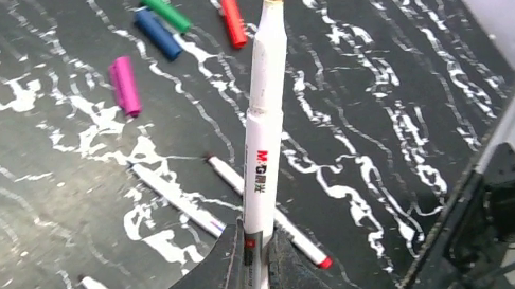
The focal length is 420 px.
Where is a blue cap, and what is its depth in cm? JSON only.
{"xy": [147, 22], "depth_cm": 31.6}
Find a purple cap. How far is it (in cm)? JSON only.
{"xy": [122, 75], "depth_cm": 29.4}
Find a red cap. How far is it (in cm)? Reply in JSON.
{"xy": [230, 8], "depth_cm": 35.4}
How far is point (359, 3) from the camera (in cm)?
45.4
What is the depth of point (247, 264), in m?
0.141
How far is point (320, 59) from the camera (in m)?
0.404
